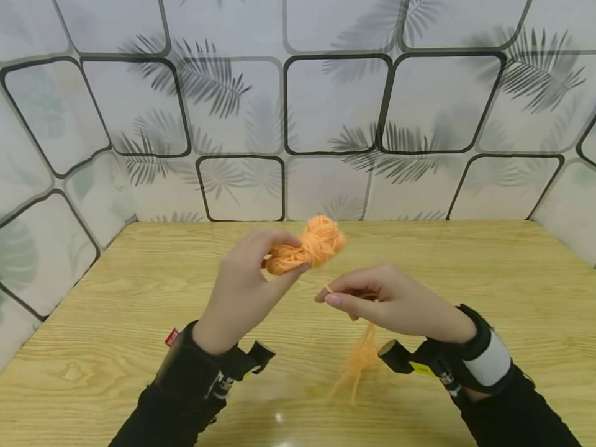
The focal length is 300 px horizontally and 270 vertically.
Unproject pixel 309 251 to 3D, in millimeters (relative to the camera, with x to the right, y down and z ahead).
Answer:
(11, 31, 301)

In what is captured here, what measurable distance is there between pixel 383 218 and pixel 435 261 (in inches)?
6.61

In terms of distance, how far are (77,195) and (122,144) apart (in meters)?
0.144

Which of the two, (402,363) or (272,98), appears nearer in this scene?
(402,363)

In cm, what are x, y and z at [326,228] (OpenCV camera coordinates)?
(3.0, 0.6, 31.9)

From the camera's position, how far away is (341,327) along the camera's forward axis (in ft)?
1.598

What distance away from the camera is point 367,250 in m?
0.648

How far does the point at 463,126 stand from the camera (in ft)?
2.001

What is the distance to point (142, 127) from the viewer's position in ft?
1.880

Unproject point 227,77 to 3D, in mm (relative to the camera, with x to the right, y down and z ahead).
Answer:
(-128, -296, 536)

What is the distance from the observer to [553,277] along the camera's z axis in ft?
1.919

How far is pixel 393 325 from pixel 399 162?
47.5cm

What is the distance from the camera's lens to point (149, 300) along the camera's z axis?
20.50 inches

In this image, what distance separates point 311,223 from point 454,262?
0.425 m

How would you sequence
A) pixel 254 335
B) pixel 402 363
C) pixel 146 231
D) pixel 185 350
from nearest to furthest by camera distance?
1. pixel 185 350
2. pixel 402 363
3. pixel 254 335
4. pixel 146 231

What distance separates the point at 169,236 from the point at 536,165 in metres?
0.819

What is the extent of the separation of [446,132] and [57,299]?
814mm

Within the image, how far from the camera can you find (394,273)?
0.897ft

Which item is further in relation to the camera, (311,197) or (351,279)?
(311,197)

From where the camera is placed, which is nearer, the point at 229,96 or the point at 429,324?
the point at 429,324

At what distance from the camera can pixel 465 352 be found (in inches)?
10.21

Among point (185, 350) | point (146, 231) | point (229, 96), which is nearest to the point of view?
point (185, 350)

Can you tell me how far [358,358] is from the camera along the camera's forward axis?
377mm
